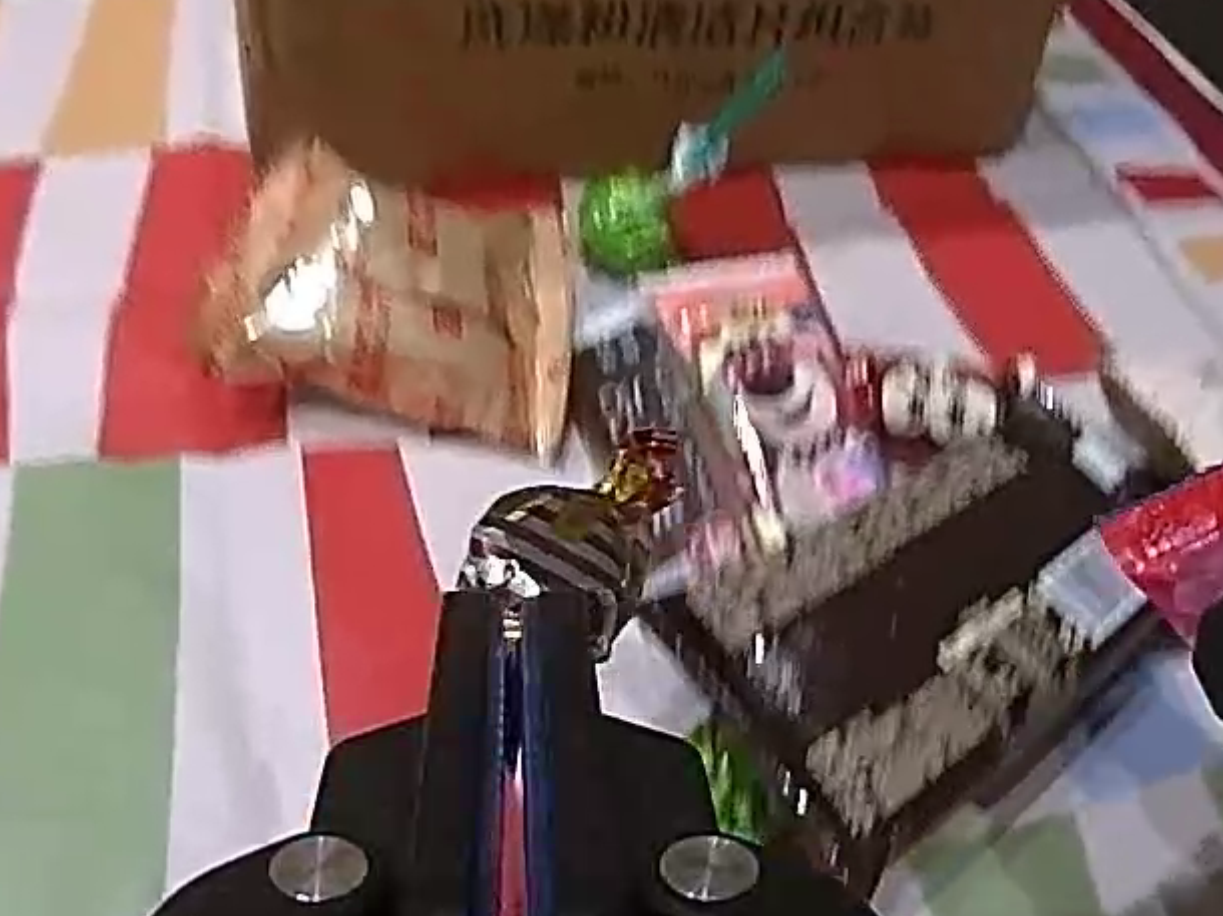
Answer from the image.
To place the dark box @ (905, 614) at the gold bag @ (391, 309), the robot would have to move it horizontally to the left in the image.
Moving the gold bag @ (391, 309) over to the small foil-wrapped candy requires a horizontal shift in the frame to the right.
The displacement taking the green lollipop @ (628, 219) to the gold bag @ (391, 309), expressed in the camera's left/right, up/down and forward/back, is 2 inches left, 1 inch down and 2 inches back.
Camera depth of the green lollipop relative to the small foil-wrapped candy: farther.
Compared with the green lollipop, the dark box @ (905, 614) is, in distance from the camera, closer.
